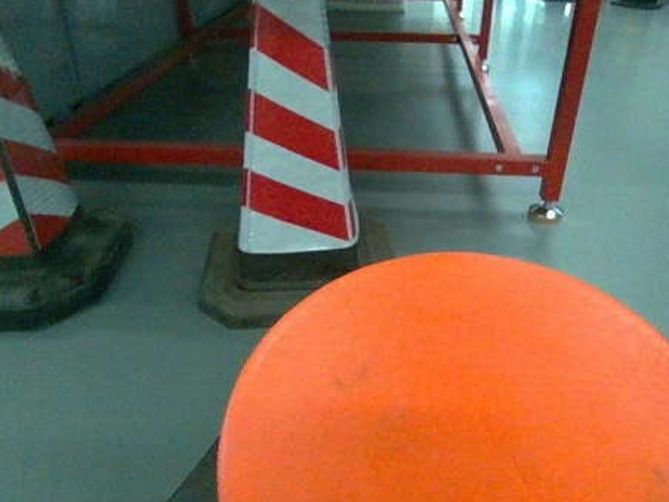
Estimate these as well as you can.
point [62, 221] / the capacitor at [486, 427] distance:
1.19 m
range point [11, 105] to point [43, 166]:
0.12 m
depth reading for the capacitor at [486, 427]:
0.08 m
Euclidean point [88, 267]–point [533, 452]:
1.13 m
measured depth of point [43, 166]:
1.10 m
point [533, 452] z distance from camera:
0.07 m
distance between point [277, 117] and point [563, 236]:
0.70 m
